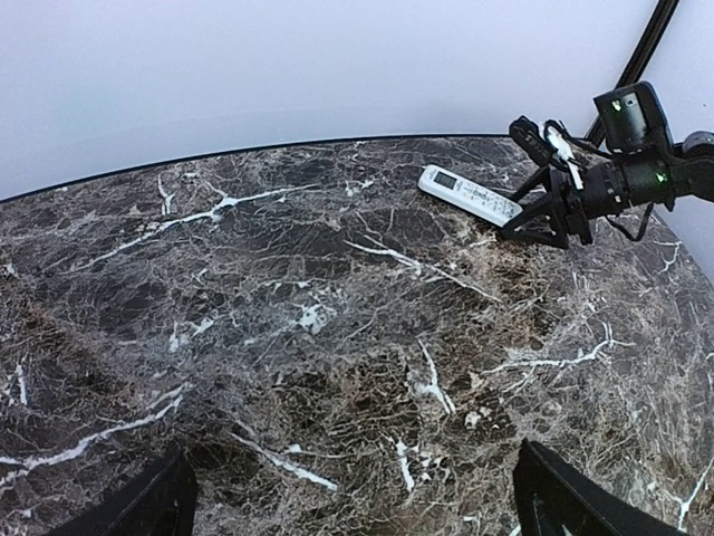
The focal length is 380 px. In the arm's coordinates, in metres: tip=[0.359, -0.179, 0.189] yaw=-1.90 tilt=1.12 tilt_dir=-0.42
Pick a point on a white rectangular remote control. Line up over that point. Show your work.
White rectangular remote control: pixel (457, 190)
Where the gripper would land: (306, 510)
Gap right in the image ≈ 0.154 m
Gap up in the image ≈ 0.328 m
Image right, in the arm's axes = (cos(yaw), sin(yaw)) = (cos(-1.90), sin(-1.90)) = (-0.323, -0.946)
Image up, in the arm's axes = (-sin(yaw), cos(yaw)) = (0.946, -0.323)
Move = gap right · image right + gap up · image up = 0.154 · (-0.323, -0.946) + 0.328 · (0.946, -0.323) = (0.261, -0.252) m
New position = tip + move = (0.359, -0.179) + (0.261, -0.252) = (0.620, -0.431) m
Distance to move = √(0.261² + (-0.252)²) = 0.363 m
Lined up before moving (within 0.02 m)? 0.363 ≥ 0.02, so no
